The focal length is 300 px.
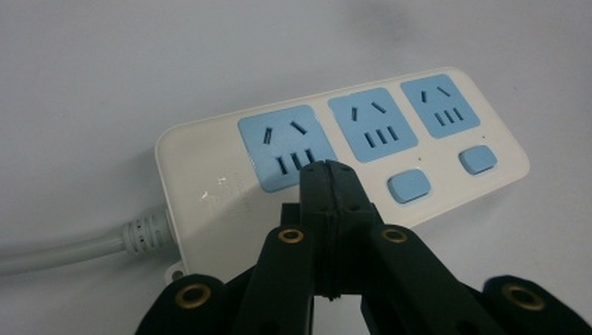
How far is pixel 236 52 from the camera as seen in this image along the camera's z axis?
18.1 cm

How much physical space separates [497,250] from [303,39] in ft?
0.549

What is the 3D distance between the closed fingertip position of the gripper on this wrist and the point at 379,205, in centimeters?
2.7

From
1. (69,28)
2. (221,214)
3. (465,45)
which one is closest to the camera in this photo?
(221,214)

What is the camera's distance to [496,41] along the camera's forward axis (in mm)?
240

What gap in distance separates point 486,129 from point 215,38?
16.0 cm

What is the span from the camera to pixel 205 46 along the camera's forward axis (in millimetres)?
178

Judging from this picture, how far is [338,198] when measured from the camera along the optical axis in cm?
8.3

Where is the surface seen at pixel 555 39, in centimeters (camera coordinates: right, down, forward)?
(22.1, -10.9, 25.7)

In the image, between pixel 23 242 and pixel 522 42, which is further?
pixel 522 42

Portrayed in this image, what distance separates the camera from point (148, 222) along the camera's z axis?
0.363ft

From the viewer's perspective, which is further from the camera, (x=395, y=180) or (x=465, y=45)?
(x=465, y=45)

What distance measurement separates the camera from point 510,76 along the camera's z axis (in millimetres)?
224

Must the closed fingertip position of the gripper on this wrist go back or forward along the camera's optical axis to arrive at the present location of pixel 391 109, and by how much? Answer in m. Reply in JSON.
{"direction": "forward", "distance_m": 0.031}

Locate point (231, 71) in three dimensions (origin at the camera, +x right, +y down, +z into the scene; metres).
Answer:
(-0.038, -0.055, 0.174)

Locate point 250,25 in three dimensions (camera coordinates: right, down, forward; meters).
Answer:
(-0.029, -0.091, 0.193)

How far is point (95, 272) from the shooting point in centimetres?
11.9

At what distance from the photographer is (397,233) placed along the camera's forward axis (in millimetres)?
75

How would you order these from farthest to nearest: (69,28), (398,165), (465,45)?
(465,45) → (69,28) → (398,165)

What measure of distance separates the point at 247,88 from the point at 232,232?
94 millimetres

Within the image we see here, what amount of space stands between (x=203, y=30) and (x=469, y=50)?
7.59 inches

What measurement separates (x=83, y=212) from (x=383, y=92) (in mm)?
146

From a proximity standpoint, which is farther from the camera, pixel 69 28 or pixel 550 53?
pixel 550 53

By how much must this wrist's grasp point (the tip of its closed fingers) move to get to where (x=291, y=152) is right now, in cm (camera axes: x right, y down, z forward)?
(-1.2, -1.3, 1.0)

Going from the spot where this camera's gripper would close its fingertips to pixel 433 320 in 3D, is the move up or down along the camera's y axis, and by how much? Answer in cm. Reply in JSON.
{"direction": "down", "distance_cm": 1.7}

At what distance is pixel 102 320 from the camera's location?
0.370 feet

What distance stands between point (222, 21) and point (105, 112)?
0.090 m
